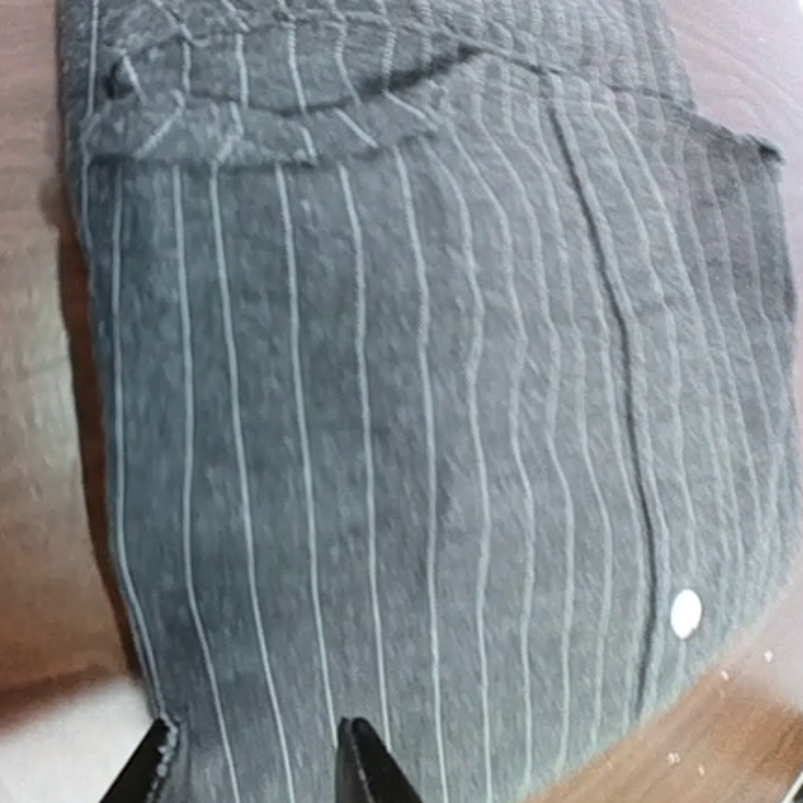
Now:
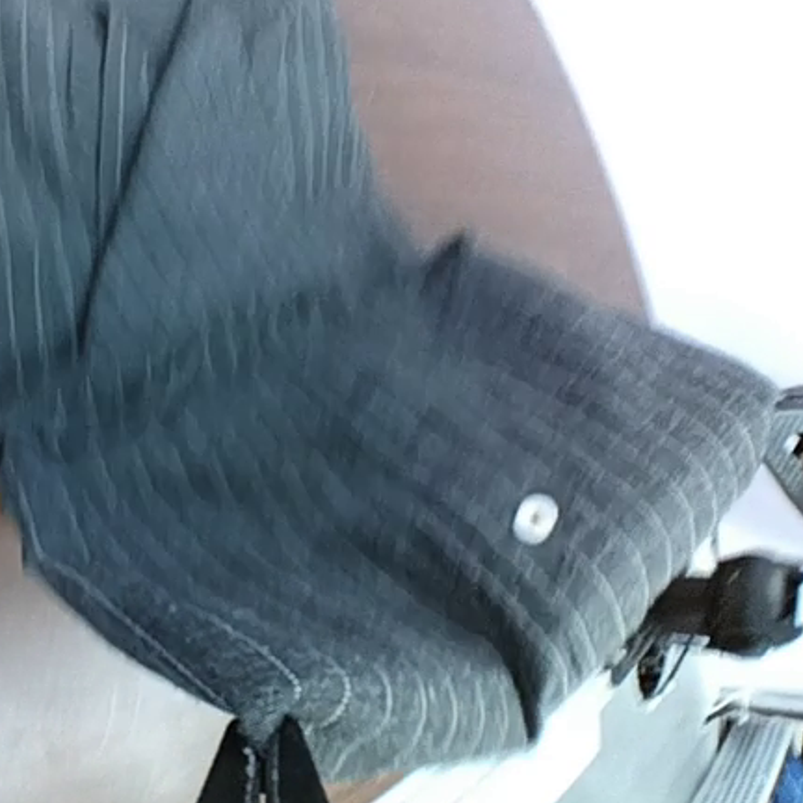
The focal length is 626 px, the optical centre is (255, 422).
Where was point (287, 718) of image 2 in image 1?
on the gripper
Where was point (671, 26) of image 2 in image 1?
out of view
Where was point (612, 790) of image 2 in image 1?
out of view
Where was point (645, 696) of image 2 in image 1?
out of view
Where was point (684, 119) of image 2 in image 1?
out of view
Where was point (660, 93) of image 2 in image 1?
out of view
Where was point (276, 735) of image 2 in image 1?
on the gripper
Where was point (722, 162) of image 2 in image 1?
out of view
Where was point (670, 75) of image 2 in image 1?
out of view
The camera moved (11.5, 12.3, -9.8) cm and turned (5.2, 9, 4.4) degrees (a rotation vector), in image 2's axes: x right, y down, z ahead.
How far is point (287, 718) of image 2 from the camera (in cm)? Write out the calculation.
Same point in image 1: it moves with the camera, so can't triangulate
Depth ≈ 9.1 cm
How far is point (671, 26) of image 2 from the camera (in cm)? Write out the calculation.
Same point in image 1: out of view, so can't triangulate
Depth ≈ 47.2 cm
